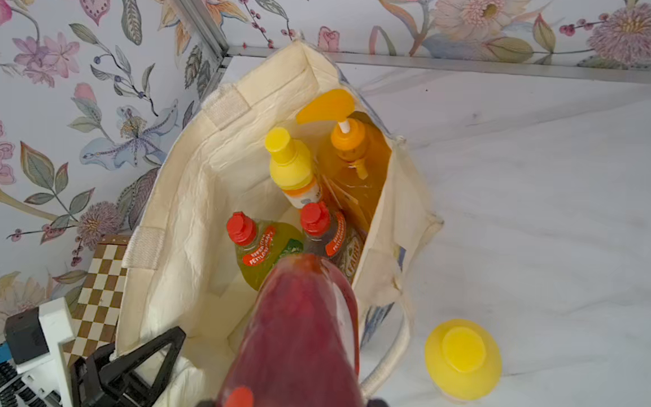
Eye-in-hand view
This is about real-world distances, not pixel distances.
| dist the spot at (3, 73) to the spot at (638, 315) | 849 mm. |
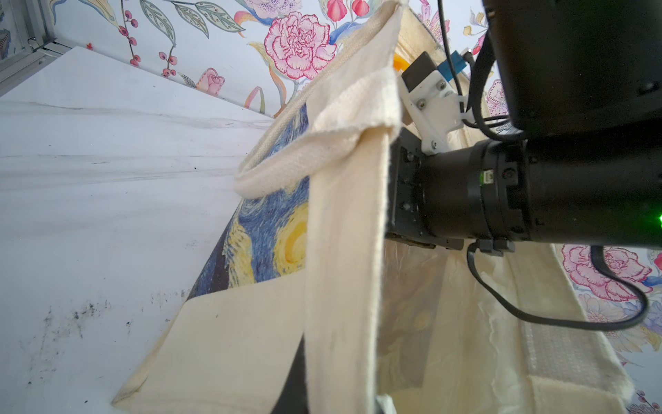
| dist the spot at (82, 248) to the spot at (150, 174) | 121 mm. |
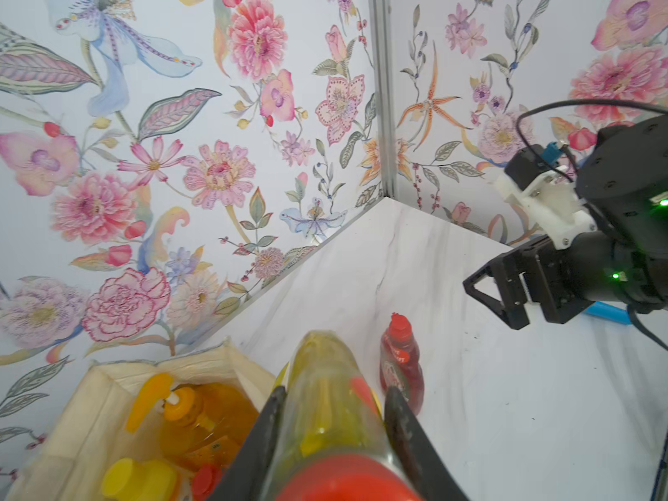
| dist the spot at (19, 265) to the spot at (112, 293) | 132 mm. |
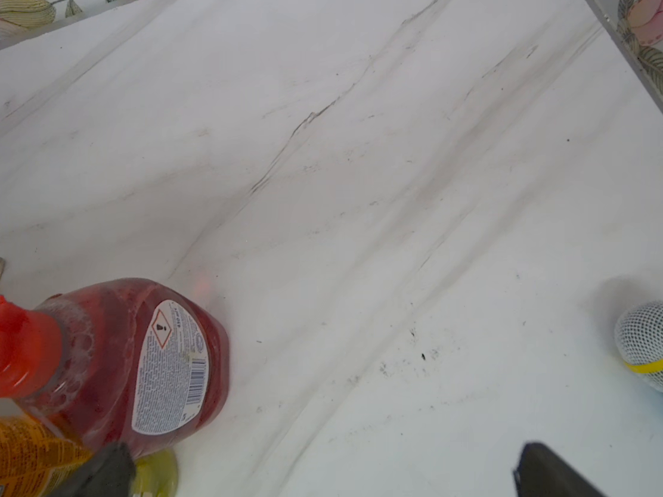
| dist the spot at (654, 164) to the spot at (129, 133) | 477 mm. |
